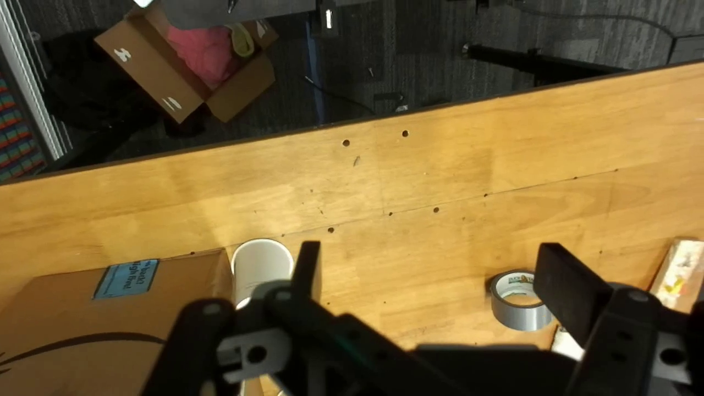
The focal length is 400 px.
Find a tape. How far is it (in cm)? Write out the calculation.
Location: (521, 317)
Endpoints: (503, 272), (531, 331)
Span in the image = √((531 - 503)² + (331 - 272)²) = 65 px
Actual span ≈ 9.9 cm
Distance = focal length · actual span / span in the image = 400 · 9.9 / 65 = 60.9 cm
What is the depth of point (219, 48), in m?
1.290
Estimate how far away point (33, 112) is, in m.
1.293
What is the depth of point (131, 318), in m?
0.481
